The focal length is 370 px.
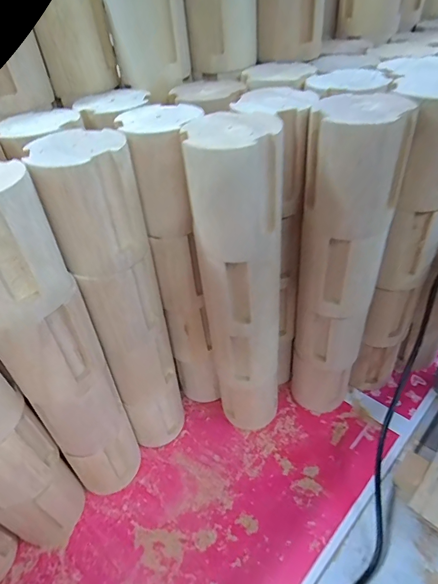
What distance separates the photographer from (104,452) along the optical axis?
0.415 meters

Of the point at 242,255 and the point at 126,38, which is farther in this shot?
the point at 126,38

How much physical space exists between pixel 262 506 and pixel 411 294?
305mm

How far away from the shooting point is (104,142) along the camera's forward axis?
0.286 meters

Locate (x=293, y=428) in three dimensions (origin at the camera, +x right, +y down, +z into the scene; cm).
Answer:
(10.3, 19.0, 52.0)

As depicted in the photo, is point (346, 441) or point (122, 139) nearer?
point (122, 139)

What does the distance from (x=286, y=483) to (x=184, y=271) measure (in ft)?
0.968

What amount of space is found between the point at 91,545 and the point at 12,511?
0.359 feet

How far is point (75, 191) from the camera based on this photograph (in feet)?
0.889

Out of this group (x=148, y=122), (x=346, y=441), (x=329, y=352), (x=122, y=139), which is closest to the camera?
(x=122, y=139)

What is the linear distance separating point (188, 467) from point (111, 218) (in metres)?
0.350

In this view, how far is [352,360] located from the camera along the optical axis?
47.0cm

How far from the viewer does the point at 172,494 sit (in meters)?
0.469

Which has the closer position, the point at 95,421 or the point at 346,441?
the point at 95,421

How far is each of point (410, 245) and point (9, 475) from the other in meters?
0.443

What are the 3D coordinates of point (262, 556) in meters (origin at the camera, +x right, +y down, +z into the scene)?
(0.047, 0.288, 0.408)

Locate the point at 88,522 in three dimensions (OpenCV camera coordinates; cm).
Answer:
(-15.6, 27.6, 44.8)

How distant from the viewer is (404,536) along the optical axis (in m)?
0.413

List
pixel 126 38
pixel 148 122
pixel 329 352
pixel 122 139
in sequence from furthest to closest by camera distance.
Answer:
pixel 329 352 > pixel 126 38 > pixel 148 122 > pixel 122 139

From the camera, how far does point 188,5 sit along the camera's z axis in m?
0.386

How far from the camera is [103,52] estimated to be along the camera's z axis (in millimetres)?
392

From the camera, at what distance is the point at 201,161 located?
0.884 ft

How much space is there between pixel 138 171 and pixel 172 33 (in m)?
0.170
